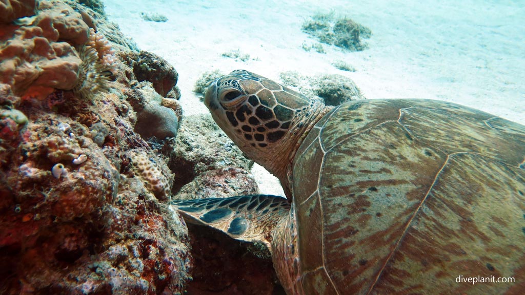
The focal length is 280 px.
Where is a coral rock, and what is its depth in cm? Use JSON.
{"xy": [152, 70], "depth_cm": 65.9}
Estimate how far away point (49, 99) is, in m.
0.30
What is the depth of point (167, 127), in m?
0.54
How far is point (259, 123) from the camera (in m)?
0.61
